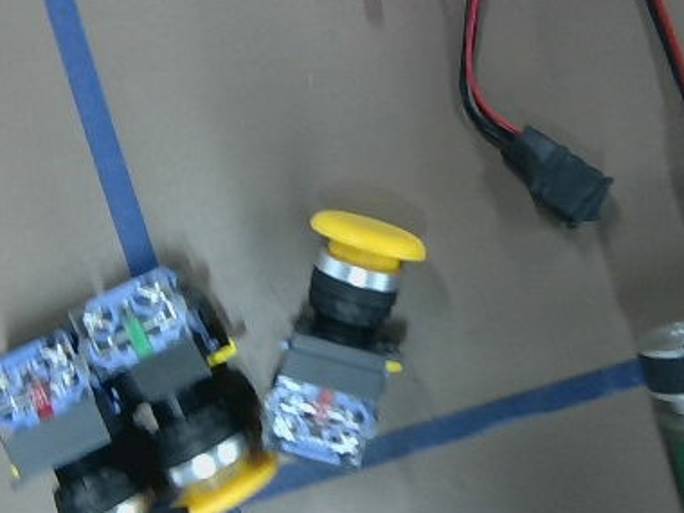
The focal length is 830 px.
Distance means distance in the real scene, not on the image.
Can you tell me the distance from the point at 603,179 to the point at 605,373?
7.2cm

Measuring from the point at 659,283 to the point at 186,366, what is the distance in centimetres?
16.7

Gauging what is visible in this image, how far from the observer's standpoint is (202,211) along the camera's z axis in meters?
0.293

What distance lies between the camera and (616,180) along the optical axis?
0.291 metres

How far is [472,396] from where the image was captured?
0.985ft

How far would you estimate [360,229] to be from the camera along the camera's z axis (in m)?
0.263

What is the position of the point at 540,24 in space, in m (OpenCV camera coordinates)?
(0.069, -0.081, 0.285)

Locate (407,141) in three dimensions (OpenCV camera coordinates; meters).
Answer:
(0.023, -0.040, 0.290)

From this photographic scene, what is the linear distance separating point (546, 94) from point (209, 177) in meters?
0.121

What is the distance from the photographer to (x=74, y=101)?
289 millimetres

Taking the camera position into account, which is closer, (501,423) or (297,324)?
(297,324)

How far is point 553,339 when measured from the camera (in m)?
0.298

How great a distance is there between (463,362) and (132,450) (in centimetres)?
11.7

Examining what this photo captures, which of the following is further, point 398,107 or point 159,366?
point 398,107

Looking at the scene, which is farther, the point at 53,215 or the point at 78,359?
the point at 53,215

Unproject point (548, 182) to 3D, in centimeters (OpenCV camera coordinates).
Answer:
(7.0, -2.5, 27.9)

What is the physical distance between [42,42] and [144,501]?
15.8 cm

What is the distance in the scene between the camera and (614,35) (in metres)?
0.286

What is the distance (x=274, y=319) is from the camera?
0.975 feet

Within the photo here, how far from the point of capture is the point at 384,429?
11.87 inches
